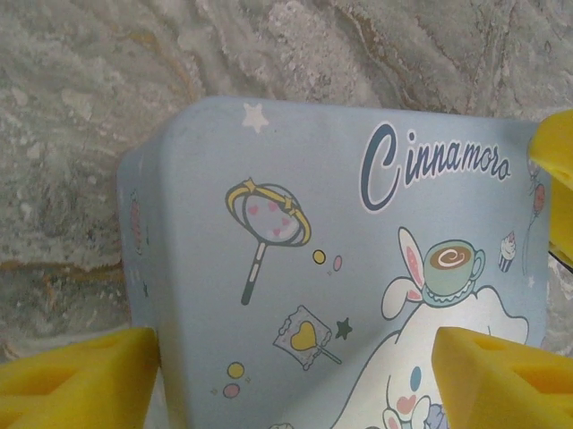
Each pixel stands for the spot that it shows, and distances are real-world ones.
A straight line from the point at (178, 12) to the point at (549, 339) would be 45 centimetres long.
Comparing the point at (174, 96) and the point at (412, 292), the more distant object is the point at (174, 96).
Between the point at (178, 12) and the point at (106, 386), the one more in the foreground is the point at (106, 386).
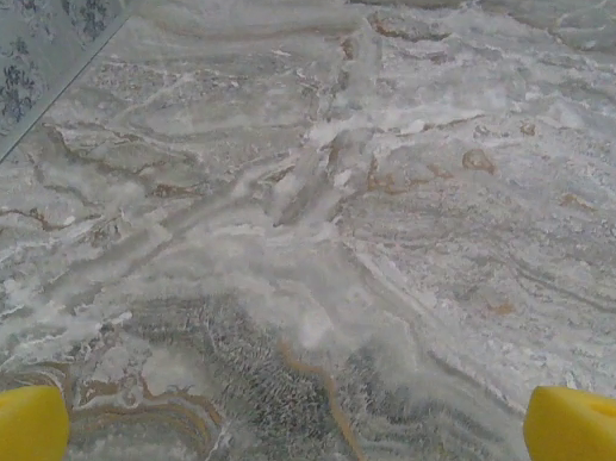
A straight line from the point at (561, 110) to the point at (141, 441) would be 23 centimetres long.
Comparing the point at (180, 204) and the point at (106, 55), the more distant object is the point at (106, 55).
Between the point at (350, 244) and the point at (343, 138), the one more in the foreground is the point at (350, 244).
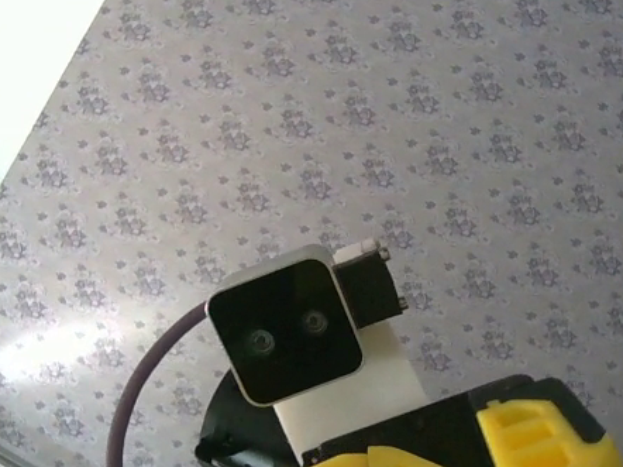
A straight line from the point at (9, 7) to the point at (472, 268) would be 187 centimetres long.
Comparing the point at (432, 440) and the point at (9, 7), the more distant object is the point at (9, 7).
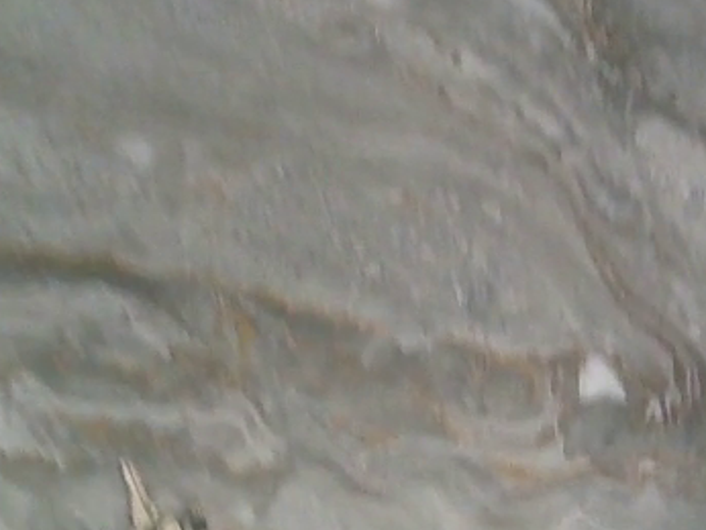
A straight line from the point at (574, 60) to the point at (170, 60) would be 17 centimetres long.
